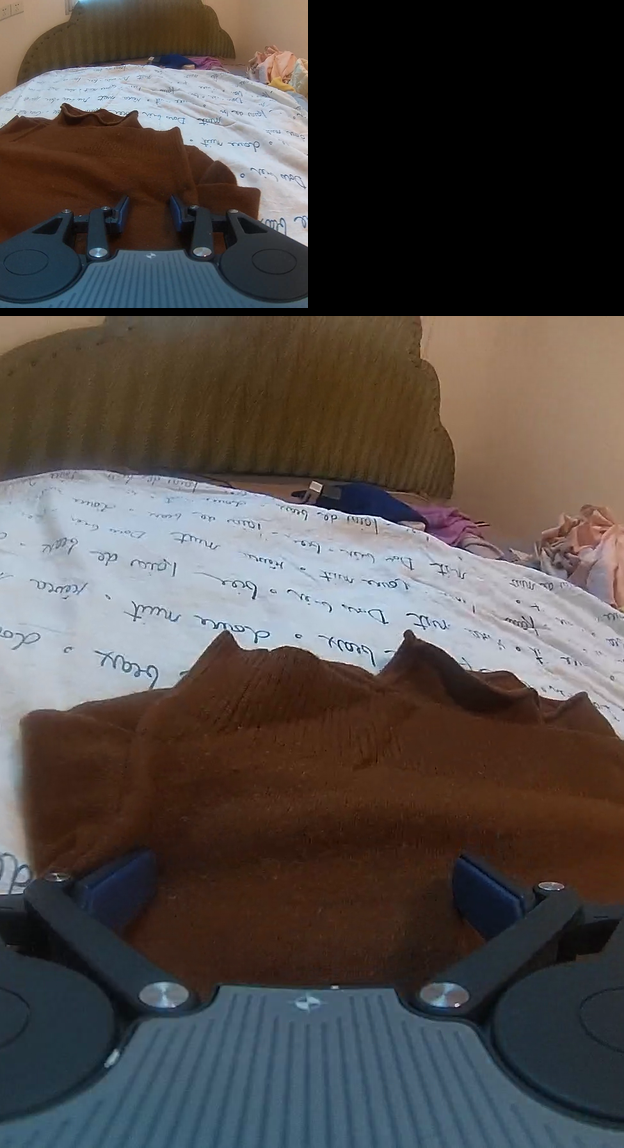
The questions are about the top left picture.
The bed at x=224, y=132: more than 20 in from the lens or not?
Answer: Nope
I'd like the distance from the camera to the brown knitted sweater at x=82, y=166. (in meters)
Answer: 0.176 m
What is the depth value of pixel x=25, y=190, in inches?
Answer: 6.0 in
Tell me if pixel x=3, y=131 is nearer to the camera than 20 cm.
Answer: Nope
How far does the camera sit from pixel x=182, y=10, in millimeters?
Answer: 1091 mm
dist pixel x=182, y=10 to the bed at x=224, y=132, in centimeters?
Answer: 141.5 cm
